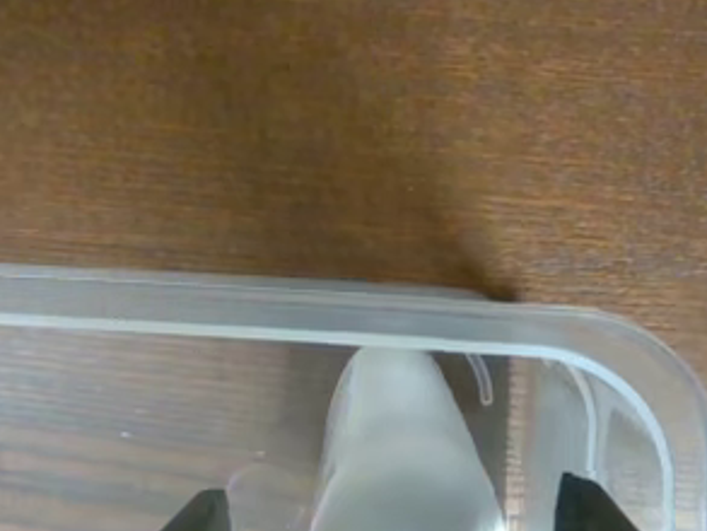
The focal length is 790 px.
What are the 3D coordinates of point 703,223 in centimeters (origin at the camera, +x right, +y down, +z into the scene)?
(8.9, -1.1, 19.7)

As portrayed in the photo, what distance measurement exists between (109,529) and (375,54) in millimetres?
146

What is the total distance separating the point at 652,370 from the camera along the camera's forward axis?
101mm

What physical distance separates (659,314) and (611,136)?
0.047 metres

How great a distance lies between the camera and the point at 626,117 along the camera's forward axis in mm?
196

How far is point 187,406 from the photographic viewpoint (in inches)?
8.28

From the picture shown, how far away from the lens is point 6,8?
204 millimetres

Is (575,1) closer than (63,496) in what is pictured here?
Yes

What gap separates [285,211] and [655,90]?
99 millimetres

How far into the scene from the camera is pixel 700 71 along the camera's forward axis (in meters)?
0.194

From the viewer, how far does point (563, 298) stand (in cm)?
20.1

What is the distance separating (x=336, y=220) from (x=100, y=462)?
3.61 inches

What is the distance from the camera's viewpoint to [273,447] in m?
0.210

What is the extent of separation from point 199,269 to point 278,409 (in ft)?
0.140

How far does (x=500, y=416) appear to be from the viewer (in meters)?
0.204

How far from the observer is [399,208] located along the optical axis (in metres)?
0.202

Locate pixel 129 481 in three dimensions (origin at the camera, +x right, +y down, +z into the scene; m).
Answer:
(-0.061, 0.058, 0.213)

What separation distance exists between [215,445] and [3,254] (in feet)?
0.251

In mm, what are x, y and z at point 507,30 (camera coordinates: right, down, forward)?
(39, -60, 196)
